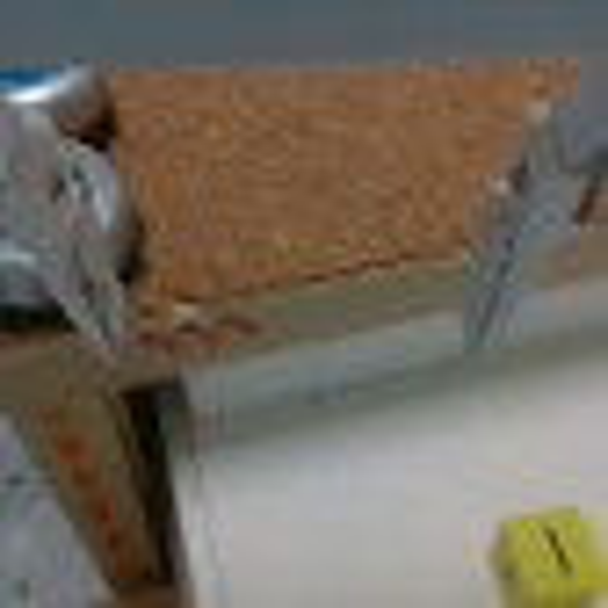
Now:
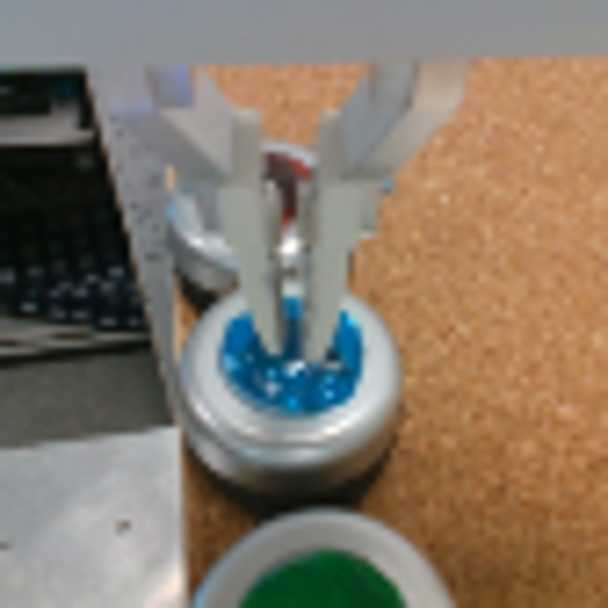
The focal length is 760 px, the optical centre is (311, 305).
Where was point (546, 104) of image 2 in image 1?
out of view
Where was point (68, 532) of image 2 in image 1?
out of view
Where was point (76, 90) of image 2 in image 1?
out of view
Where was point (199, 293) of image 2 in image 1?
out of view
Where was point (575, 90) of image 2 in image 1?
out of view
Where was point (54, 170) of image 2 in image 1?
out of view
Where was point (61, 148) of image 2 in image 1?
out of view
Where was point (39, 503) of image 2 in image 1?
out of view
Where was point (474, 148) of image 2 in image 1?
out of view
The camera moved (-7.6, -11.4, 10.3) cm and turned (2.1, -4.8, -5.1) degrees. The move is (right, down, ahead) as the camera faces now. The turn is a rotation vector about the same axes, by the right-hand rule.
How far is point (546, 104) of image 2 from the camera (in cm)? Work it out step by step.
In image 1: out of view, so can't triangulate
Estimated depth ≈ 37.4 cm
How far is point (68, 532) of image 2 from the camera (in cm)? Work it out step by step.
In image 1: out of view, so can't triangulate
Estimated depth ≈ 69.1 cm
